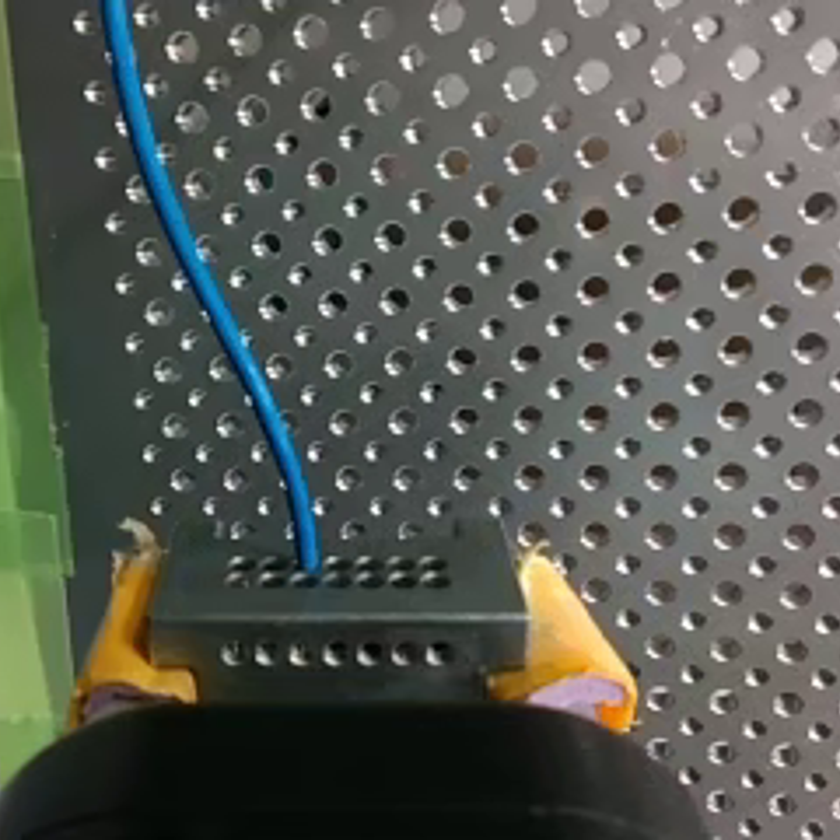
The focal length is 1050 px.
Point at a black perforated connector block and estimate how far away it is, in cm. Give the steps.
Location: (390, 628)
Edges: (151, 615), (522, 611)
Apparent size = sqrt((522 - 151)**2 + (615 - 611)**2) = 371 px
Real size ~ 4.2 cm
Distance = focal length * real size / apparent size = 1050 * 4.2 / 371 = 11.9 cm
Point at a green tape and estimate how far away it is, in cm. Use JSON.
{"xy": [33, 659], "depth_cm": 41.4}
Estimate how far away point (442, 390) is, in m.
0.338
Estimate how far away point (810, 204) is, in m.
0.300
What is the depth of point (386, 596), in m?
0.122
